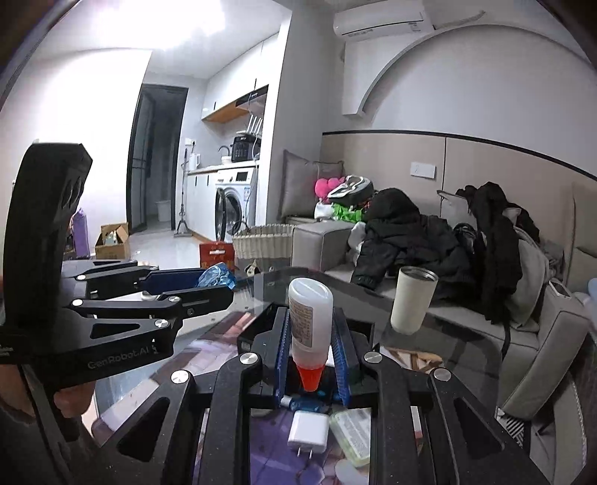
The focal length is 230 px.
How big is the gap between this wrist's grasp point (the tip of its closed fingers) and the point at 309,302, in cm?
3.1

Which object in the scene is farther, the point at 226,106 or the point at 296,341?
the point at 226,106

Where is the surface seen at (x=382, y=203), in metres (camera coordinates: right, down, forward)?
(0.397, -0.303, 1.176)

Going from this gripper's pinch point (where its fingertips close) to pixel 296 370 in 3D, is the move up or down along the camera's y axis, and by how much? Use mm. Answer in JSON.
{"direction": "down", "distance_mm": 105}

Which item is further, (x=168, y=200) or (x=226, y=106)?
(x=168, y=200)

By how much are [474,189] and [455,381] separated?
1.28m

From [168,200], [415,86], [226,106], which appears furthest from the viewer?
[168,200]

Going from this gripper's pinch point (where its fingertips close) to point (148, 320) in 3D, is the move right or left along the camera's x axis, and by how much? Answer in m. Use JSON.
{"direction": "left", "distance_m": 0.078}

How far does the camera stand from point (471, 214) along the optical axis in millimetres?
894

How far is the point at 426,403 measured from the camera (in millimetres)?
62

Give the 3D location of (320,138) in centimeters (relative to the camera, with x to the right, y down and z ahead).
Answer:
(9.7, -103.8, 178.4)

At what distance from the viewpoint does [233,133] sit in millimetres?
2732

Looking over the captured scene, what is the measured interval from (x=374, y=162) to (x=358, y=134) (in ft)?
0.93

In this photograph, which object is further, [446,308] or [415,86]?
[415,86]

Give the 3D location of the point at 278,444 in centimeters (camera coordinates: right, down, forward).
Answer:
(-3.5, 21.5, 19.8)

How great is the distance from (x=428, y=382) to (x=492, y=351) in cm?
50.8

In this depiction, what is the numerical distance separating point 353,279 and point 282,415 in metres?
0.70

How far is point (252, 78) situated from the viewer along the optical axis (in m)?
1.77

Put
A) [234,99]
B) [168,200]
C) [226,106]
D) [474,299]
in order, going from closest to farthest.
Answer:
[474,299]
[234,99]
[226,106]
[168,200]

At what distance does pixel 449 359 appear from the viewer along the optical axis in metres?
0.36

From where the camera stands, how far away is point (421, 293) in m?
0.40

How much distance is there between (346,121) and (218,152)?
200.2 cm

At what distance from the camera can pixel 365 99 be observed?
1.43m

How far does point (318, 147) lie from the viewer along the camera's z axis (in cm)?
180.2

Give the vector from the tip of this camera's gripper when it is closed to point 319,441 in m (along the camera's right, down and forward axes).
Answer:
(0.010, 0.158, 0.057)

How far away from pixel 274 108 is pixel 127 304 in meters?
1.71

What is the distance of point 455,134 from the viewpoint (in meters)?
1.11
